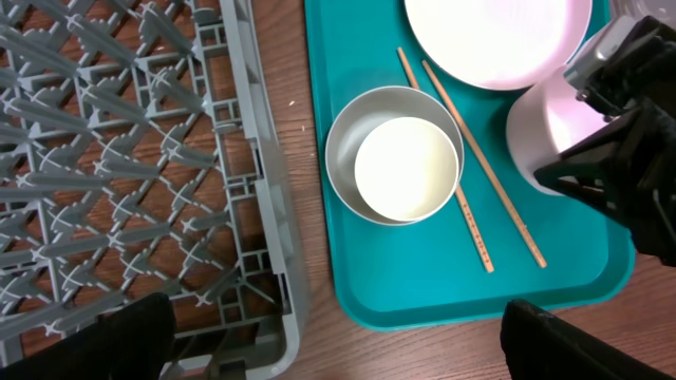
The white dish @ (407, 173) measures 7.6 centimeters across.
The nearer to the camera, of the white dish @ (407, 173) and the white plate @ (499, 42), is the white dish.
